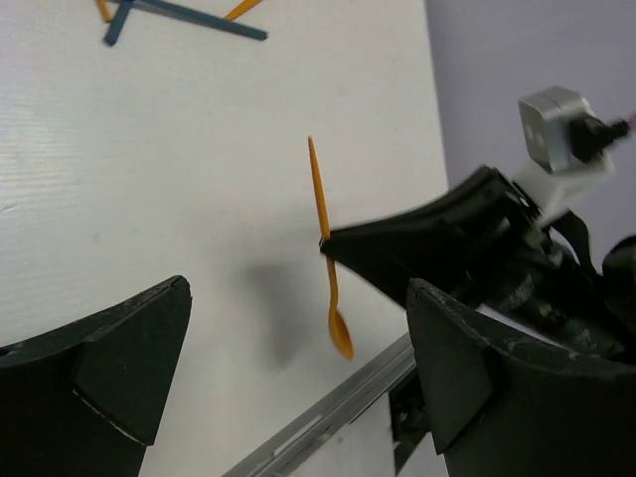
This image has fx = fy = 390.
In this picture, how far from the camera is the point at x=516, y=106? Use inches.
27.8 inches.

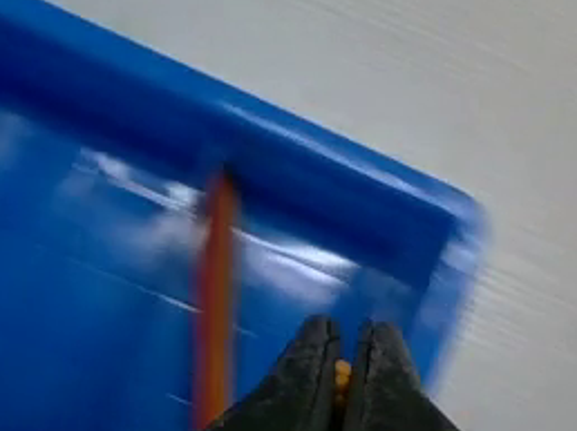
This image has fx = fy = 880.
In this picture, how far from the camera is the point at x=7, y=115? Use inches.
13.6 inches.

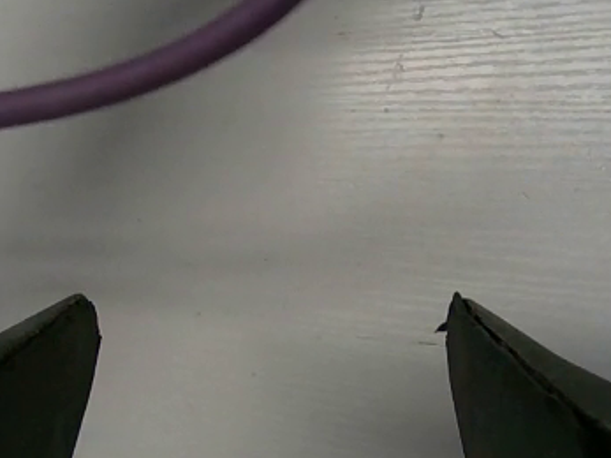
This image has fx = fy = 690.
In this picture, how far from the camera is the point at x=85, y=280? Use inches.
12.9 inches.

